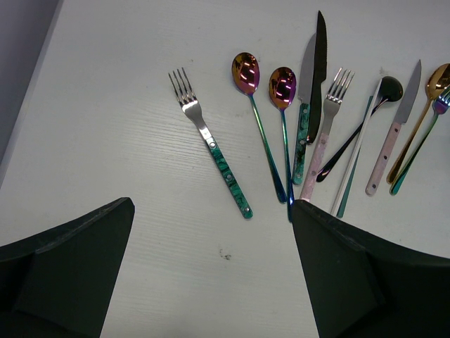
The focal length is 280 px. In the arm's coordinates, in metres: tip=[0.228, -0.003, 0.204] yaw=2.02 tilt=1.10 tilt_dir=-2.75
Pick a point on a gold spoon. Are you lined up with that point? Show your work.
Gold spoon: at (439, 80)
Spot straight below the gripper: (200, 220)
Offset right in the image ≈ 0.342 m
Offset up in the image ≈ 0.203 m
Image right, in the arm's axes = (cos(yaw), sin(yaw)) = (cos(2.02), sin(2.02)) = (-0.434, 0.901)
Image up, in the arm's axes = (-sin(yaw), cos(yaw)) = (-0.901, -0.434)
Move = offset right × image right + offset up × image up = 0.342 × (-0.434, 0.901) + 0.203 × (-0.901, -0.434) = (-0.331, 0.220) m
New position = tip + move = (0.228, -0.003) + (-0.331, 0.220) = (-0.103, 0.217) m
Length of the move = √((-0.331)² + 0.220²) = 0.397 m
Lined up (within 0.02 m)? 0.397 ≥ 0.02, so no
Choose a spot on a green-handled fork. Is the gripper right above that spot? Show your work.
Green-handled fork: at (441, 105)
Spot straight below the gripper: (200, 220)
Offset right in the image ≈ 0.353 m
Offset up in the image ≈ 0.172 m
Image right, in the arm's axes = (cos(yaw), sin(yaw)) = (cos(2.02), sin(2.02)) = (-0.434, 0.901)
Image up, in the arm's axes = (-sin(yaw), cos(yaw)) = (-0.901, -0.434)
Move = offset right × image right + offset up × image up = 0.353 × (-0.434, 0.901) + 0.172 × (-0.901, -0.434) = (-0.308, 0.243) m
New position = tip + move = (0.228, -0.003) + (-0.308, 0.243) = (-0.080, 0.240) m
Length of the move = √((-0.308)² + 0.243²) = 0.392 m
Lined up (within 0.02 m)? 0.392 ≥ 0.02, so no
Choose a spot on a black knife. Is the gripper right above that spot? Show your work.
Black knife: at (319, 77)
Spot straight below the gripper: (200, 220)
Offset right in the image ≈ 0.165 m
Offset up in the image ≈ 0.202 m
Image right, in the arm's axes = (cos(yaw), sin(yaw)) = (cos(2.02), sin(2.02)) = (-0.434, 0.901)
Image up, in the arm's axes = (-sin(yaw), cos(yaw)) = (-0.901, -0.434)
Move = offset right × image right + offset up × image up = 0.165 × (-0.434, 0.901) + 0.202 × (-0.901, -0.434) = (-0.254, 0.061) m
New position = tip + move = (0.228, -0.003) + (-0.254, 0.061) = (-0.026, 0.058) m
Length of the move = √((-0.254)² + 0.061²) = 0.261 m
Lined up (within 0.02 m)? 0.261 ≥ 0.02, so no
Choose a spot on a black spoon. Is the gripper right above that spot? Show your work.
Black spoon: at (391, 89)
Spot straight below the gripper: (200, 220)
Offset right in the image ≈ 0.269 m
Offset up in the image ≈ 0.187 m
Image right, in the arm's axes = (cos(yaw), sin(yaw)) = (cos(2.02), sin(2.02)) = (-0.434, 0.901)
Image up, in the arm's axes = (-sin(yaw), cos(yaw)) = (-0.901, -0.434)
Move = offset right × image right + offset up × image up = 0.269 × (-0.434, 0.901) + 0.187 × (-0.901, -0.434) = (-0.285, 0.161) m
New position = tip + move = (0.228, -0.003) + (-0.285, 0.161) = (-0.057, 0.158) m
Length of the move = √((-0.285)² + 0.161²) = 0.327 m
Lined up (within 0.02 m)? 0.327 ≥ 0.02, so no
